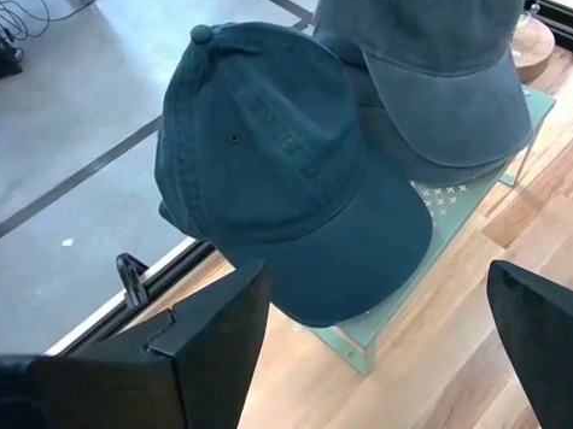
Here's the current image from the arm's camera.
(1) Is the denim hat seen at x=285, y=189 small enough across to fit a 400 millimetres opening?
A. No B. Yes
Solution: B
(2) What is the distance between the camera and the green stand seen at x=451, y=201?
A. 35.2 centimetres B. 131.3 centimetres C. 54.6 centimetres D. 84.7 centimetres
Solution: A
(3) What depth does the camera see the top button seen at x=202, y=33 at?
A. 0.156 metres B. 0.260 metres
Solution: B
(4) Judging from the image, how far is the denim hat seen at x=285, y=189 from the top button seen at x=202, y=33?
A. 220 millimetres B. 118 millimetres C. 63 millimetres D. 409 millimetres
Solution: B
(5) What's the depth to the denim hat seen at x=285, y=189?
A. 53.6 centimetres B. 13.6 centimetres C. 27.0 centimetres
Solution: C
